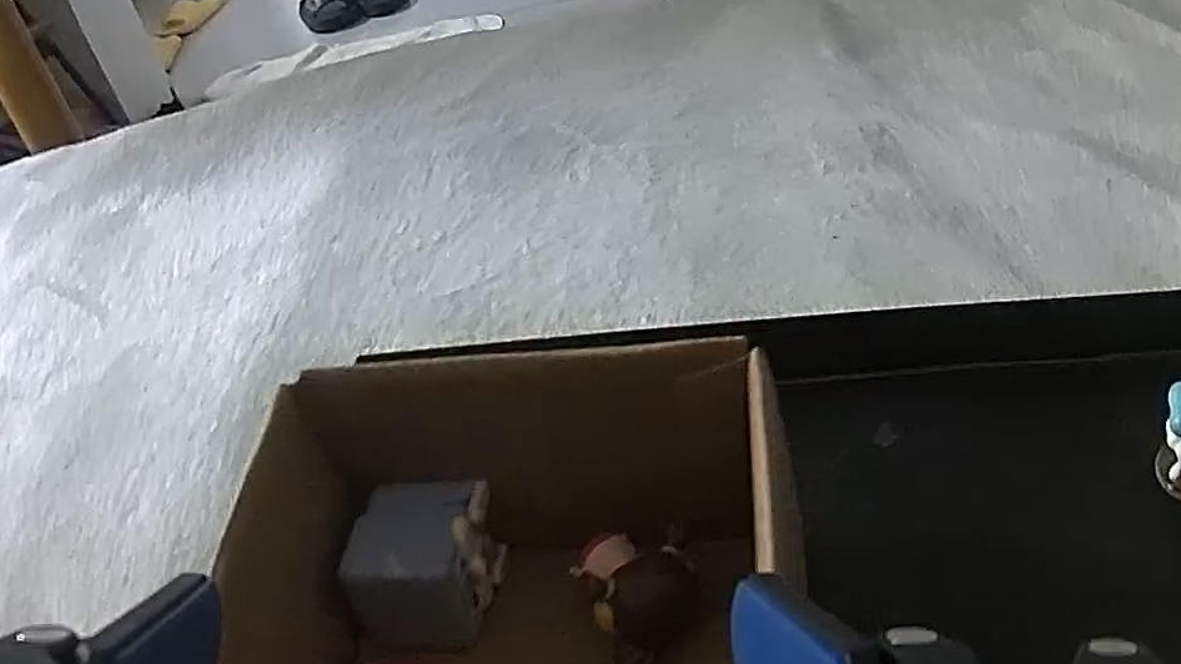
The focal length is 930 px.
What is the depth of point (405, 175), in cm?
58.3
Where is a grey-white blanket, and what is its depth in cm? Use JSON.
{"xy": [367, 234], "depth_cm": 54.5}
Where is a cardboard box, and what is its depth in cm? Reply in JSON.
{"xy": [767, 519], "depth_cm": 20.2}
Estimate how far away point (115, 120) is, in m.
1.738
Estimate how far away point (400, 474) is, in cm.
31.5
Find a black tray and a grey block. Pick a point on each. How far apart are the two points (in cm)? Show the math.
Black tray: pixel (989, 529), depth ≈ 29.0 cm
Grey block: pixel (408, 561), depth ≈ 29.0 cm
Offset across the image ≈ 20.4 cm
Depth offset = 29.0 - 29.0 = 0.0 cm
Total distance = √(offset across the image² + depth offset²) = √(20.4² + 0.0²) = 20.4 cm
